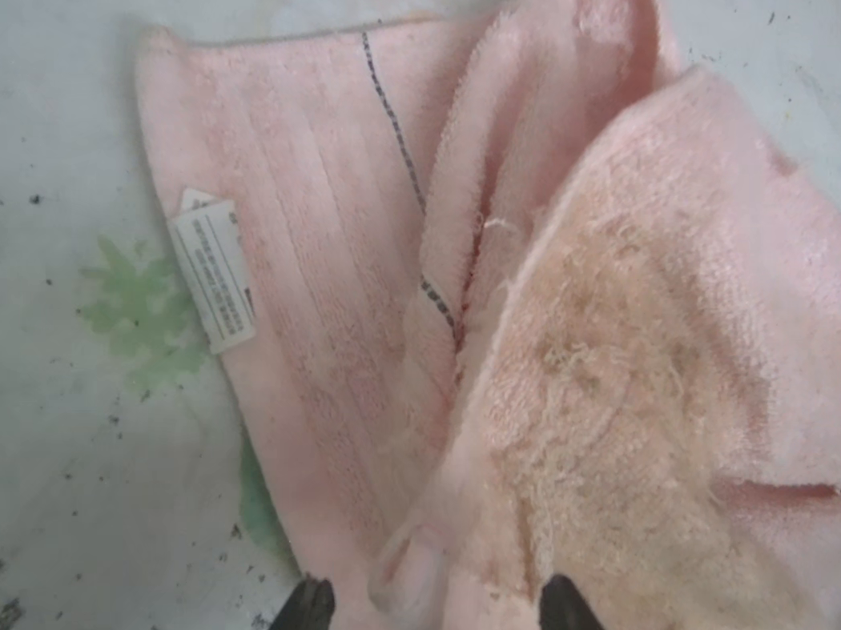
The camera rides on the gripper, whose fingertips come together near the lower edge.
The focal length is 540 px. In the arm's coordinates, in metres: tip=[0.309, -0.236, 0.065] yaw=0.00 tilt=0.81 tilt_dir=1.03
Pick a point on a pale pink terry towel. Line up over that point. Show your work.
Pale pink terry towel: at (592, 361)
Where the gripper would land: (348, 564)
Offset right in the image ≈ 0.048 m
Offset up in the image ≈ 0.044 m
Image right, in the arm's axes = (cos(yaw), sin(yaw)) = (cos(0.00), sin(0.00)) = (1.000, 0.000)
Image up, in the arm's axes = (-sin(yaw), cos(yaw)) = (0.000, 1.000)
Move = offset right × image right + offset up × image up = 0.048 × (1.000, 0.000) + 0.044 × (0.000, 1.000) = (0.048, 0.044) m
Goal = tip + move = (0.309, -0.236) + (0.048, 0.044) = (0.357, -0.192) m
Length of the move = √(0.048² + 0.044²) = 0.065 m
Lined up already (within 0.02 m)? 0.065 ≥ 0.02, so no
